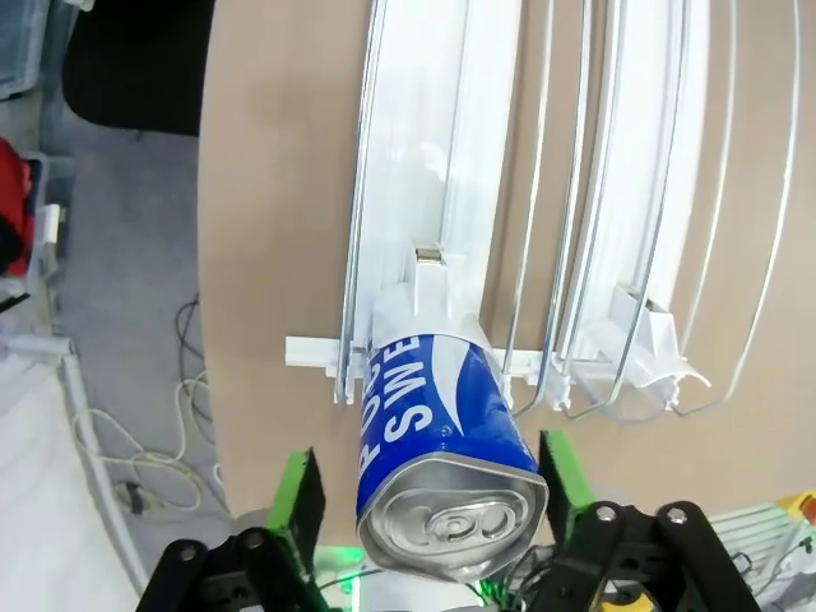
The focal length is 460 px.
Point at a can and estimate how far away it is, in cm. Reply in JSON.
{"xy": [451, 490], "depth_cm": 11.4}
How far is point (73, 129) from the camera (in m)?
0.934
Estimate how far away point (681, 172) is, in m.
0.220
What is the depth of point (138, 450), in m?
1.312
